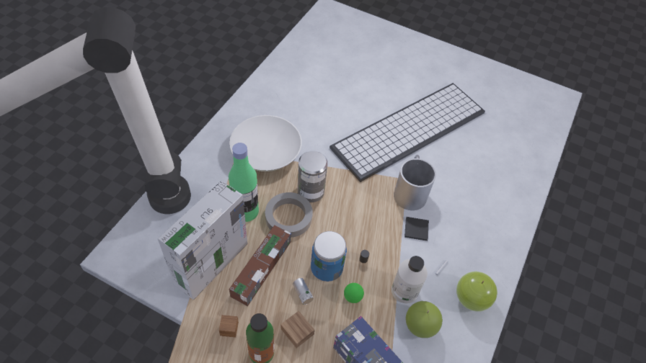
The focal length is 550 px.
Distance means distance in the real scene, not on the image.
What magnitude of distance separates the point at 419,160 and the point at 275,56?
22.82 inches

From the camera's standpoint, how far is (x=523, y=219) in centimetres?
132.1

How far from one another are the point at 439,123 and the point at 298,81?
0.408 metres

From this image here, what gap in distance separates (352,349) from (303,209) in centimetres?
37.1

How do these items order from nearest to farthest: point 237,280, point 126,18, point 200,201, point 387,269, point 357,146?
point 126,18
point 200,201
point 237,280
point 387,269
point 357,146

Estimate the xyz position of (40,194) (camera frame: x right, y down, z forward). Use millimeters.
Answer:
(-1100, 52, 2146)

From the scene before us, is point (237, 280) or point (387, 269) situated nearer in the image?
point (237, 280)

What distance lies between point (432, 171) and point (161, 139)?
0.606m

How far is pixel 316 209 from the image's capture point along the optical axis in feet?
4.271

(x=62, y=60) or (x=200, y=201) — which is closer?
(x=62, y=60)

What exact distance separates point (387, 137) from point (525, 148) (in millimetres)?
371

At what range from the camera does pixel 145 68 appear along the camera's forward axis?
259.2cm

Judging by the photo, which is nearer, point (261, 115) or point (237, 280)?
point (237, 280)

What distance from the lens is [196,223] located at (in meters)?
1.032

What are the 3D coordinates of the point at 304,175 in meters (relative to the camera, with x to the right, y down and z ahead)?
(-0.041, -0.014, 1.228)

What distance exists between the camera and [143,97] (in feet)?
3.306

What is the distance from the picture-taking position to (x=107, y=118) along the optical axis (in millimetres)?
2395

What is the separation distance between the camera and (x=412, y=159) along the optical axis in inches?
50.48

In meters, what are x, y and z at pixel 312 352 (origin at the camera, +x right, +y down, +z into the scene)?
(-0.021, 0.342, 1.100)

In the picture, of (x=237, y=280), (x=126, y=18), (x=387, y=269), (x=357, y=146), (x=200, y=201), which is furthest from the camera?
(x=357, y=146)

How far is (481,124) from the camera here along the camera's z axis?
1495mm

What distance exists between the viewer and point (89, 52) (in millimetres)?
884

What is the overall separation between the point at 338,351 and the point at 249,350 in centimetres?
17.9
